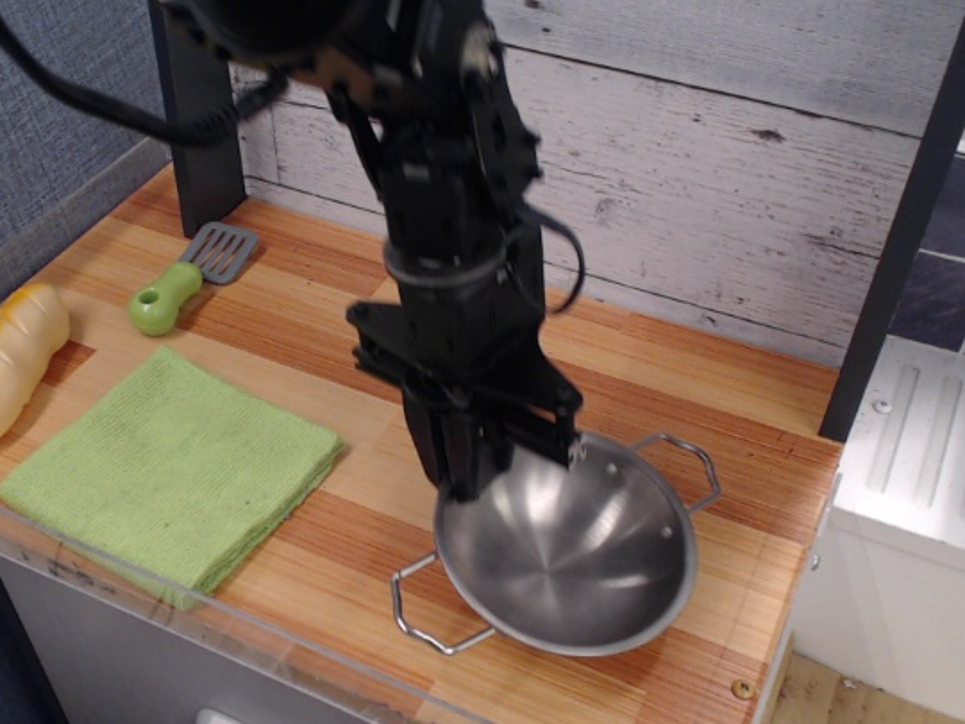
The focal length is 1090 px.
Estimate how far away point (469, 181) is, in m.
0.324
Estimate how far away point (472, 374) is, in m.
0.370
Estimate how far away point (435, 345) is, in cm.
36.9
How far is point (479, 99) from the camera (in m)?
0.298
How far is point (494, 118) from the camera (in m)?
0.310
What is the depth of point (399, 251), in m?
0.346
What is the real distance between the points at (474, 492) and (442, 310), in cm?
8.4
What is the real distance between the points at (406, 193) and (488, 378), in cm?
7.2
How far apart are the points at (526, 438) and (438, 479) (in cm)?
5.6
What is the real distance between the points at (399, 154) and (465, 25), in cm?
4.9
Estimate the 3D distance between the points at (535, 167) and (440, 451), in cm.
11.7
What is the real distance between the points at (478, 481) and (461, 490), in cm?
1.3
